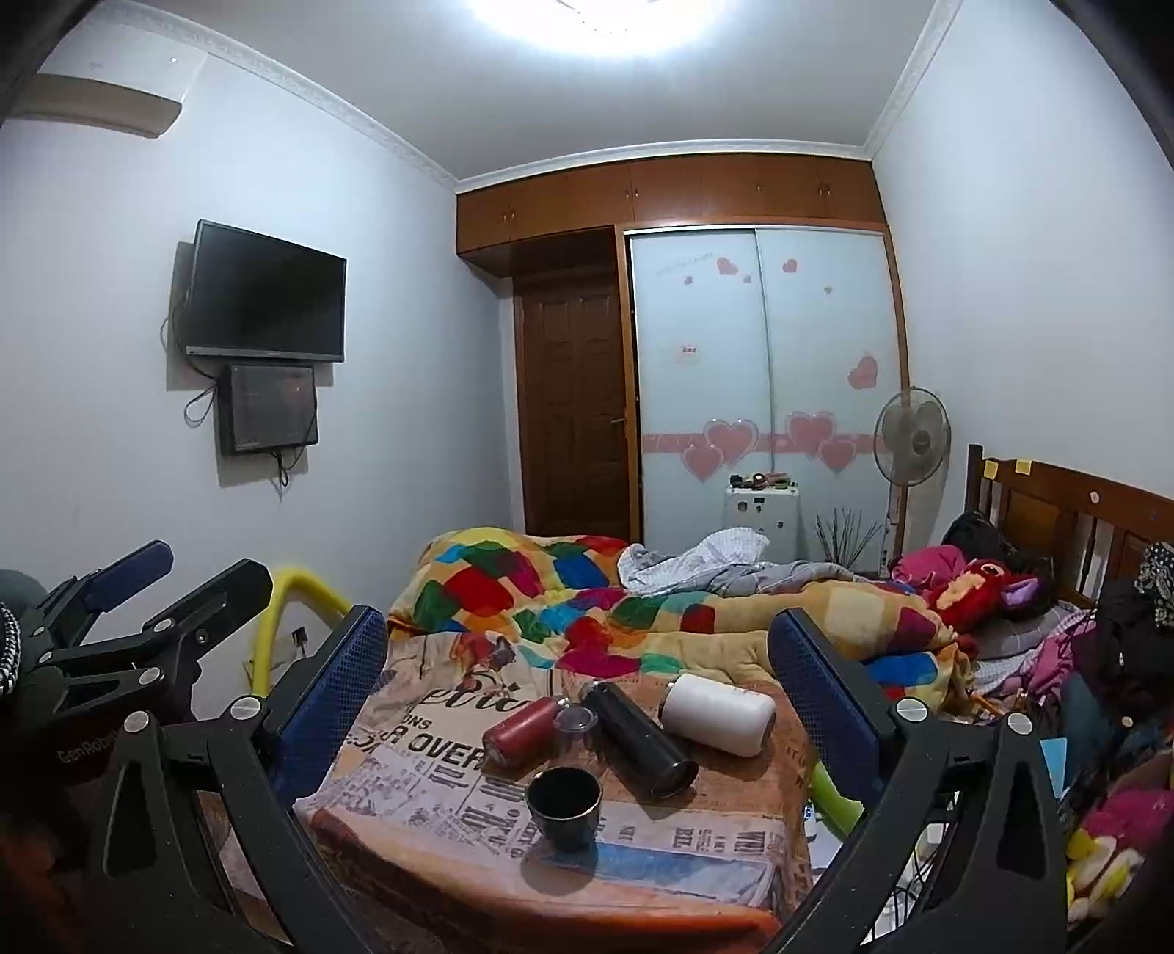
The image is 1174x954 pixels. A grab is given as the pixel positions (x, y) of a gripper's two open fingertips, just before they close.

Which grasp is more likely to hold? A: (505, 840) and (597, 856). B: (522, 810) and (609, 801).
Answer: B

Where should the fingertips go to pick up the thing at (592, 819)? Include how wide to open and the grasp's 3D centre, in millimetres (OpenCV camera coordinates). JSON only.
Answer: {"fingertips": [[521, 812], [610, 801]], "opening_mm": 90, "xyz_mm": [-6, 319, 367]}

